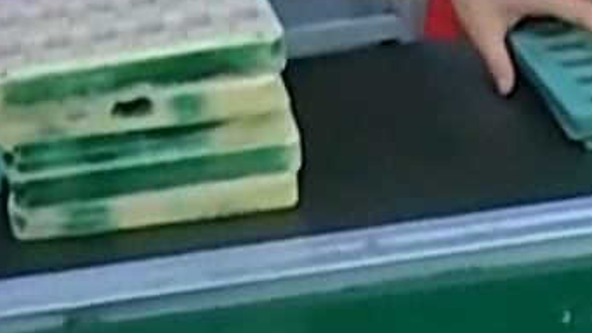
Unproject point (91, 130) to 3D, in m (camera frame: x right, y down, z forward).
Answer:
(-0.135, -0.023, 0.819)

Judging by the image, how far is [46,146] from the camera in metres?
0.825

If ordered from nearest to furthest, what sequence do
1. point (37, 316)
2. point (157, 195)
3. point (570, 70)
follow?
point (37, 316) < point (157, 195) < point (570, 70)

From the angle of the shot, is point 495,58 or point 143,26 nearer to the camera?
point 143,26

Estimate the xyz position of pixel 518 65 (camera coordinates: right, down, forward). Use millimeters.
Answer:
(173, -79, 998)

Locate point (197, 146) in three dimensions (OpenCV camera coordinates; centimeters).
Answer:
(-6.8, -1.4, 85.8)

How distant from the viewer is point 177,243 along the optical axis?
2.837 feet

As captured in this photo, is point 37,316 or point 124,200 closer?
point 37,316

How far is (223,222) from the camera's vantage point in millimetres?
866

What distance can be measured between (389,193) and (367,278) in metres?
0.181

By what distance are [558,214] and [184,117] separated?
0.255m

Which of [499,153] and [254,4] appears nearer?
[254,4]

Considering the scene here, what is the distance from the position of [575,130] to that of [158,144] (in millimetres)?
297

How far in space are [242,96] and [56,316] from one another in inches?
7.52

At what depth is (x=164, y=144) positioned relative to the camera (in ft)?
2.803

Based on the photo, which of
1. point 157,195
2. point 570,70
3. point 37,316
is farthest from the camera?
point 570,70

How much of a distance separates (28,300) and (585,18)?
18.59 inches

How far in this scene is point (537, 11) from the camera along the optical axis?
1.003 metres

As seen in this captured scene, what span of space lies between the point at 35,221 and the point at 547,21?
1.456 ft

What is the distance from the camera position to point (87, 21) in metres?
0.869

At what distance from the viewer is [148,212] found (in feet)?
2.871

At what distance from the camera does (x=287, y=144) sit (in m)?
0.862

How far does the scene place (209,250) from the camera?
2.819 feet
